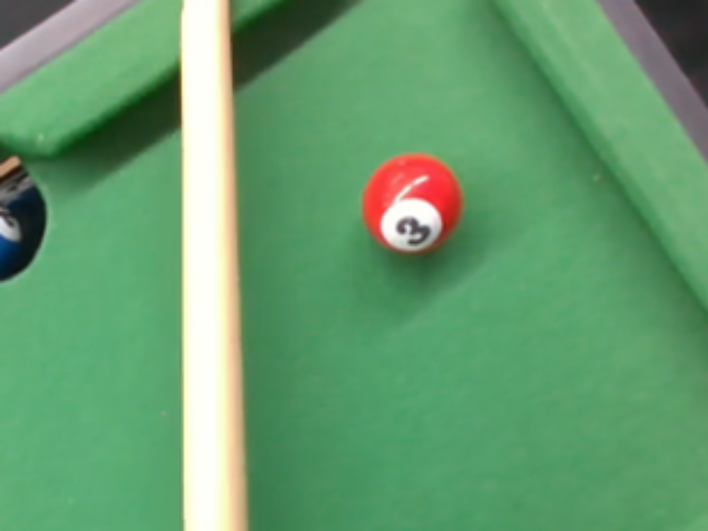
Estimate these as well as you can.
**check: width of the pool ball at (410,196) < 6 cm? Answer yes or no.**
yes

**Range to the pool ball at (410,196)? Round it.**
I'd estimate 10 in.

